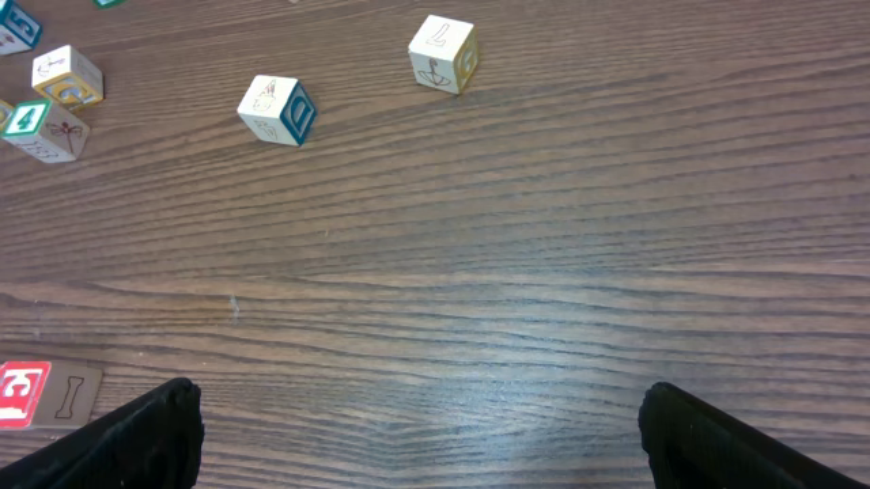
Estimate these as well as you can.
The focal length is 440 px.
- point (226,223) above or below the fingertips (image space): above
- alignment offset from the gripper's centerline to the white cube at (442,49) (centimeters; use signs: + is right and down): [0.5, -6.7]
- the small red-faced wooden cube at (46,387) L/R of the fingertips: left
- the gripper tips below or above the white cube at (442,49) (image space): below
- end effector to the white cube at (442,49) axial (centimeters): 20.5
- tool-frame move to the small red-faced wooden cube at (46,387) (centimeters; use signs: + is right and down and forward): [-18.7, 8.1, 9.1]
